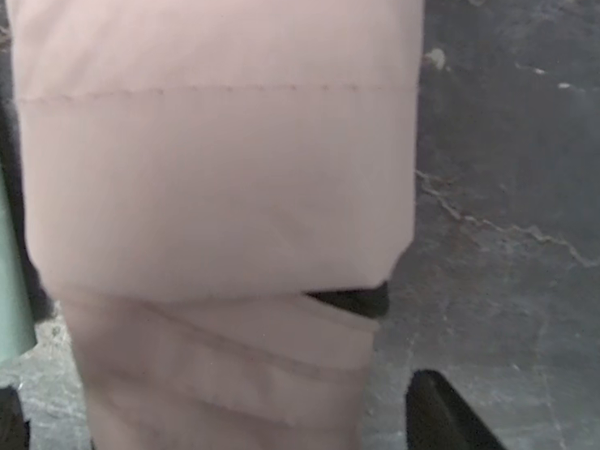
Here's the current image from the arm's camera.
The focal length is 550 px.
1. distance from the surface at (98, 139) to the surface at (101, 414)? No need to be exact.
About 4 centimeters
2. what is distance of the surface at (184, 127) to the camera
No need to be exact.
About 8 centimeters
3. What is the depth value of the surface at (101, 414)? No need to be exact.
About 8 centimeters
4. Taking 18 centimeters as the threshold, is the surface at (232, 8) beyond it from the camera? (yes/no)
No
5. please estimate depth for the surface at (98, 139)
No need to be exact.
About 8 centimeters
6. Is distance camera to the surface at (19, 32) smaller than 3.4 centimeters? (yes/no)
No
